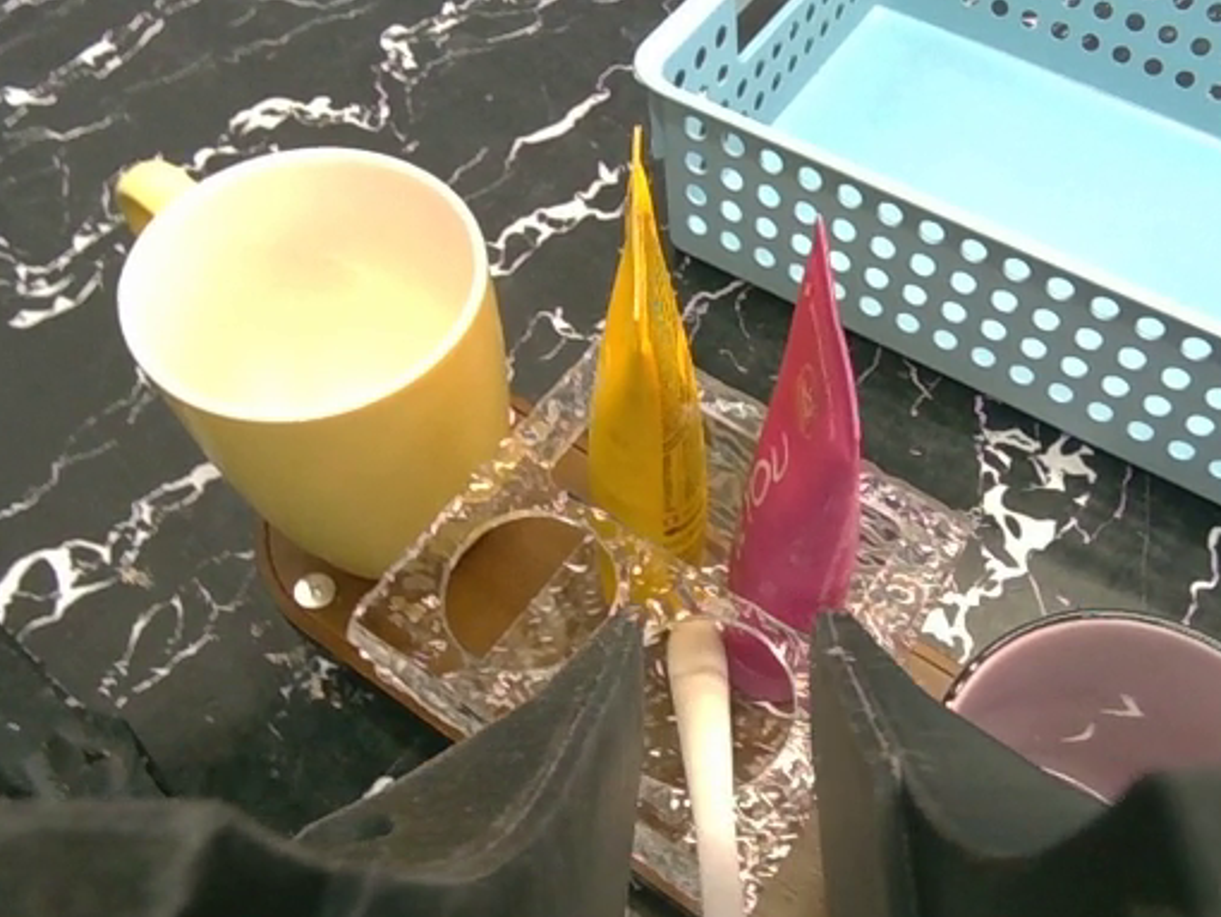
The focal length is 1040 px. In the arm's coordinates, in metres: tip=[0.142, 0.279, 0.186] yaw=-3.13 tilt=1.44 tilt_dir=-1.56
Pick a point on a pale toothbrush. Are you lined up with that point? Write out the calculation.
Pale toothbrush: at (707, 757)
Going straight down, the gripper lands at: (720, 762)
Offset right in the image ~ -0.003 m
Offset up in the image ~ 0.001 m
Image right, in the arm's axes = (cos(yaw), sin(yaw)) = (cos(-3.13), sin(-3.13)) = (-1.000, -0.012)
Image up, in the arm's axes = (-sin(yaw), cos(yaw)) = (0.012, -1.000)
Move = offset right * image right + offset up * image up = -0.003 * (-1.000, -0.012) + 0.001 * (0.012, -1.000) = (0.003, -0.001) m
New position = tip + move = (0.142, 0.279) + (0.003, -0.001) = (0.145, 0.278) m
Length of the move = sqrt(0.003**2 + (-0.001)**2) = 0.003 m
Lined up (within 0.02 m)? 0.003 < 0.02, so yes
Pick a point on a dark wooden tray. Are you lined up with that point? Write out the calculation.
Dark wooden tray: at (307, 590)
Going straight down, the gripper lands at: (720, 762)
Offset right in the image ~ -0.119 m
Offset up in the image ~ 0.079 m
Image right, in the arm's axes = (cos(yaw), sin(yaw)) = (cos(-3.13), sin(-3.13)) = (-1.000, -0.012)
Image up, in the arm's axes = (-sin(yaw), cos(yaw)) = (0.012, -1.000)
Move = offset right * image right + offset up * image up = -0.119 * (-1.000, -0.012) + 0.079 * (0.012, -1.000) = (0.120, -0.078) m
New position = tip + move = (0.142, 0.279) + (0.120, -0.078) = (0.262, 0.201) m
Length of the move = sqrt(0.120**2 + (-0.078)**2) = 0.143 m
Lined up (within 0.02 m)? 0.143 >= 0.02, so no
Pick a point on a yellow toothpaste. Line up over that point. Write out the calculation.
Yellow toothpaste: at (647, 401)
Going straight down, the gripper lands at: (720, 762)
Offset right in the image ~ -0.014 m
Offset up in the image ~ 0.055 m
Image right, in the arm's axes = (cos(yaw), sin(yaw)) = (cos(-3.13), sin(-3.13)) = (-1.000, -0.012)
Image up, in the arm's axes = (-sin(yaw), cos(yaw)) = (0.012, -1.000)
Move = offset right * image right + offset up * image up = -0.014 * (-1.000, -0.012) + 0.055 * (0.012, -1.000) = (0.015, -0.055) m
New position = tip + move = (0.142, 0.279) + (0.015, -0.055) = (0.157, 0.224) m
Length of the move = sqrt(0.015**2 + (-0.055)**2) = 0.057 m
Lined up before moving (within 0.02 m)? 0.057 >= 0.02, so no
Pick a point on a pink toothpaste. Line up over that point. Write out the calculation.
Pink toothpaste: at (803, 470)
Going straight down, the gripper lands at: (720, 762)
Offset right in the image ~ 0.014 m
Offset up in the image ~ 0.042 m
Image right, in the arm's axes = (cos(yaw), sin(yaw)) = (cos(-3.13), sin(-3.13)) = (-1.000, -0.012)
Image up, in the arm's axes = (-sin(yaw), cos(yaw)) = (0.012, -1.000)
Move = offset right * image right + offset up * image up = 0.014 * (-1.000, -0.012) + 0.042 * (0.012, -1.000) = (-0.013, -0.042) m
New position = tip + move = (0.142, 0.279) + (-0.013, -0.042) = (0.129, 0.237) m
Length of the move = sqrt((-0.013)**2 + (-0.042)**2) = 0.044 m
Lined up before moving (within 0.02 m)? 0.044 >= 0.02, so no
